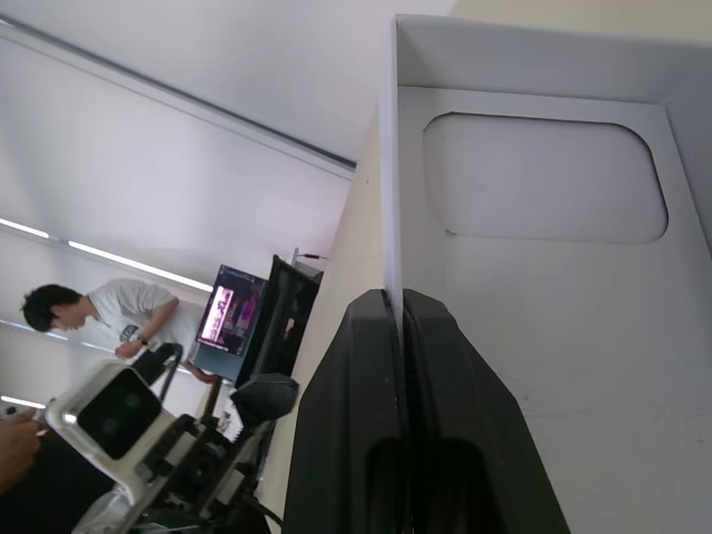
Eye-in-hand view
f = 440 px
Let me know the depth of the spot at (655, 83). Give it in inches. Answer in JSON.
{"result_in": 5.7}
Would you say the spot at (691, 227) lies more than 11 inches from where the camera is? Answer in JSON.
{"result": false}
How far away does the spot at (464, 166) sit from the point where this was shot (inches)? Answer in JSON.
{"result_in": 5.4}
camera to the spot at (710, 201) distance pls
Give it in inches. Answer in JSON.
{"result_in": 5.2}
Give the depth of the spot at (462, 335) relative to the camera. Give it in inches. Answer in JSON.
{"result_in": 2.9}
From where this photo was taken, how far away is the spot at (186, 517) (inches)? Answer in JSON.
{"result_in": 9.1}
